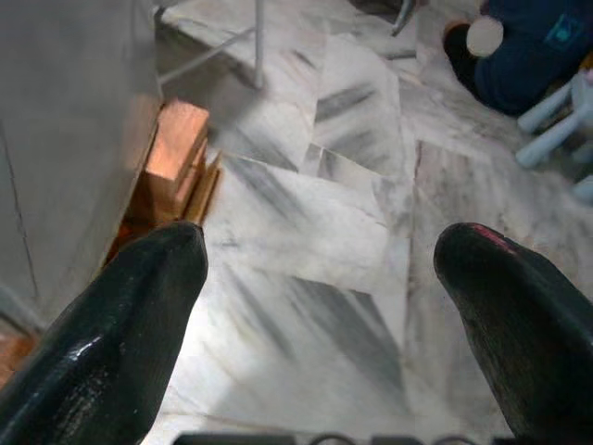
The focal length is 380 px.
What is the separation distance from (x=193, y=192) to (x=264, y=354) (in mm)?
388

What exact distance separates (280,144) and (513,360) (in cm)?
102.9

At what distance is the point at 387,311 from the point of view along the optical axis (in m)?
0.898

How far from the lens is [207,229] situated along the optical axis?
0.863 metres

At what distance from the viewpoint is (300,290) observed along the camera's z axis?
0.858 metres

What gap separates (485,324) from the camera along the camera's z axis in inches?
3.19

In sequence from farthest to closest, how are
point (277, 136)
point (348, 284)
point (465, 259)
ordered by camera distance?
point (277, 136) > point (348, 284) > point (465, 259)

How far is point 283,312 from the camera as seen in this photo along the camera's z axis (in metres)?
0.819

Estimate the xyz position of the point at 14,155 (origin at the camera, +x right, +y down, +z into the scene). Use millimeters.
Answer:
(-221, -51, 292)

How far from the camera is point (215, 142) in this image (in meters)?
0.998

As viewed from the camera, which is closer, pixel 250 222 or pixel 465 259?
pixel 465 259

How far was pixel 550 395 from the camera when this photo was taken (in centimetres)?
6.2

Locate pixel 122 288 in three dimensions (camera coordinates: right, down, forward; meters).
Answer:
(-0.030, 0.012, 0.064)

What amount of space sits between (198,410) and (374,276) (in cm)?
49.6

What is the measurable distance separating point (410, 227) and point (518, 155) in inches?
25.59

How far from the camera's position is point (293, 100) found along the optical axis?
1.182 metres

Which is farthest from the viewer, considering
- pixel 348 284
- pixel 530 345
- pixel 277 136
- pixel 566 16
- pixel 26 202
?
pixel 566 16

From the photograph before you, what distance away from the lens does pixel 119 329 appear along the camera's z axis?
0.192 feet

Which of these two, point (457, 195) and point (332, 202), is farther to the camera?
point (457, 195)

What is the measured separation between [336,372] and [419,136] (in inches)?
33.59

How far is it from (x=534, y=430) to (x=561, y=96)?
168.0cm

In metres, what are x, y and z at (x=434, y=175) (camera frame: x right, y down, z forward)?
(0.436, -0.146, 1.205)

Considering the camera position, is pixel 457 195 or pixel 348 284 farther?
pixel 457 195
